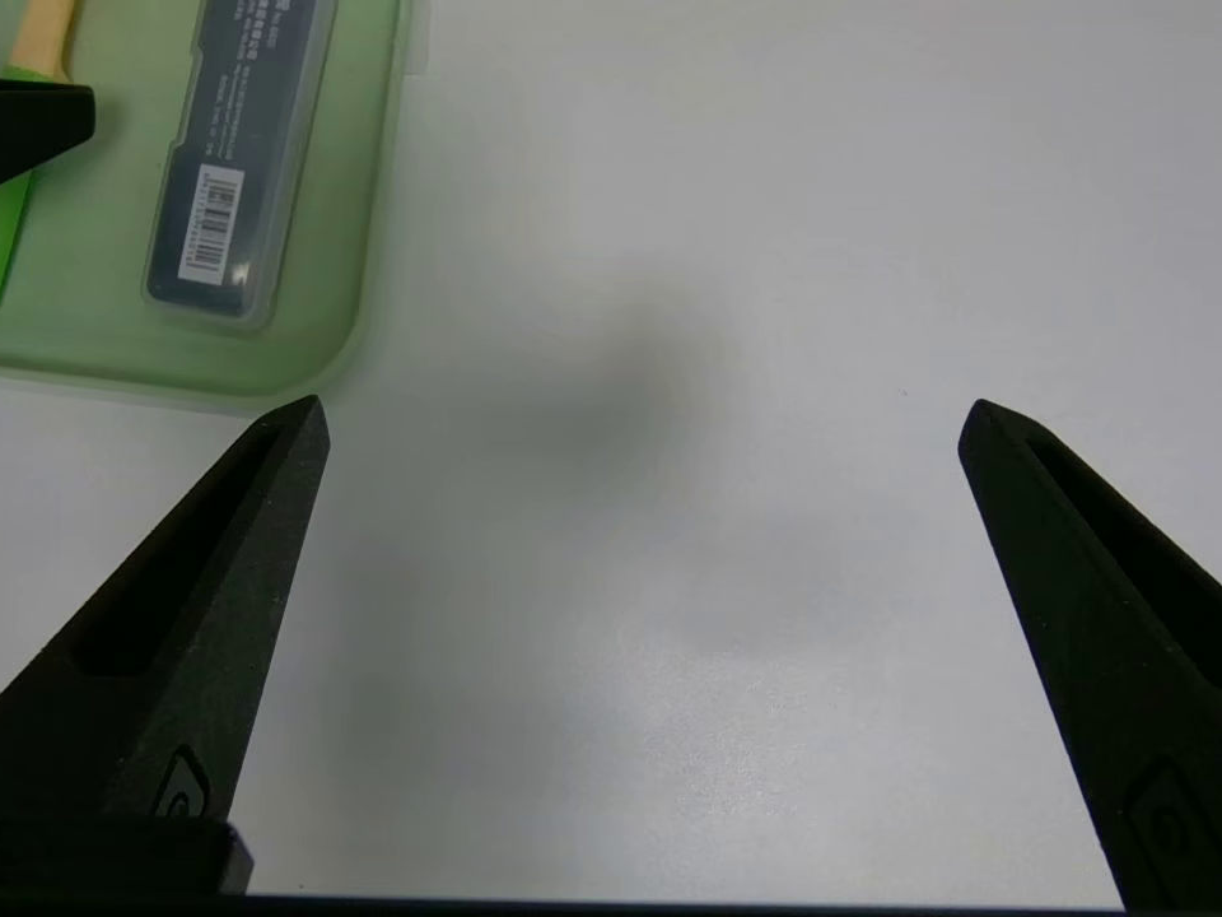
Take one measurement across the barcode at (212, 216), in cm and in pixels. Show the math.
Actual size ~ 3.4 cm
Edge pixels: (199, 281), (222, 167)
Apparent size = sqrt((222 - 199)**2 + (281 - 167)**2) = 116 px
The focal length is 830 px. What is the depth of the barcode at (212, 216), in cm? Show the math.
Distance = focal length * actual size / apparent size = 830 * 3.4 / 116 = 24.3 cm
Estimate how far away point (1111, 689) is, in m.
0.082
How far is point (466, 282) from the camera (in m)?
0.256
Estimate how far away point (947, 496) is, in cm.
25.3
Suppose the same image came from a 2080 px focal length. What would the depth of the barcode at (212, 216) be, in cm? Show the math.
Distance = focal length * actual size / apparent size = 2080 * 3.4 / 116 = 61.0 cm
